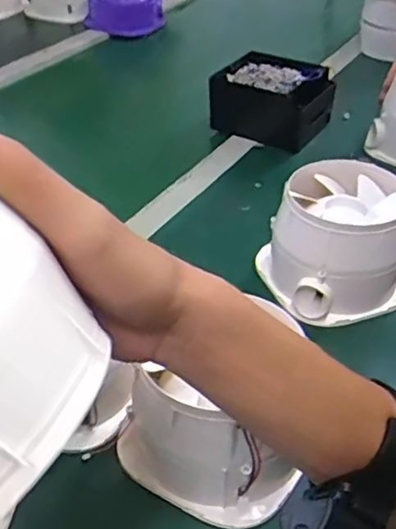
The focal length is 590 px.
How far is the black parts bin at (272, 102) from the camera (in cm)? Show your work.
Opposite edges: (208, 97), (335, 97)
Actual span ≈ 17.5 cm
Span in the image = 335 − 208 = 127 px
Depth = focal length × actual span / span in the image = 590 × 17.5 / 127 = 81.3 cm
